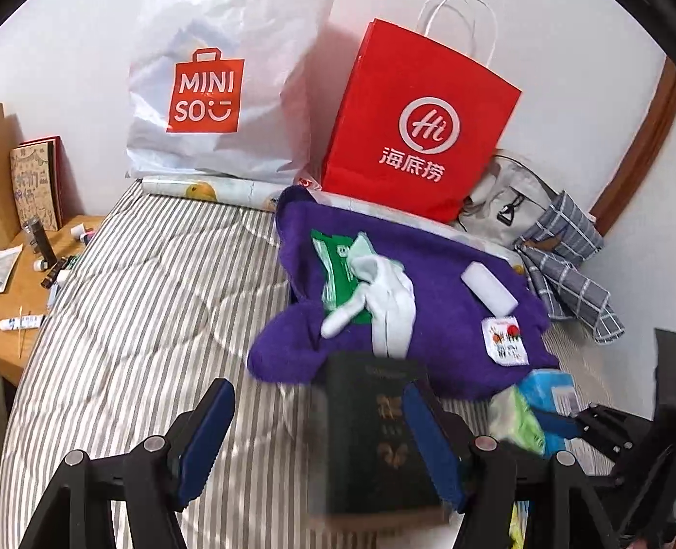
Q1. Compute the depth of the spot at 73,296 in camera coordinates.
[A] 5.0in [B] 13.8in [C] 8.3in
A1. [C]

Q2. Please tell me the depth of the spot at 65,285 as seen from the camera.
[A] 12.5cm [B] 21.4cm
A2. [B]

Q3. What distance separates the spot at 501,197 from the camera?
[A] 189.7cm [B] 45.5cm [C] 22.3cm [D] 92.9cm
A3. [B]

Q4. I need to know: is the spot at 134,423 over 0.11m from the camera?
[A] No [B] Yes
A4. [B]

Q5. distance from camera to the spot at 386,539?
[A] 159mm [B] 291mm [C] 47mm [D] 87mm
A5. [A]

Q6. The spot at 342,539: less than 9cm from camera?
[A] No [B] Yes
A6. [A]

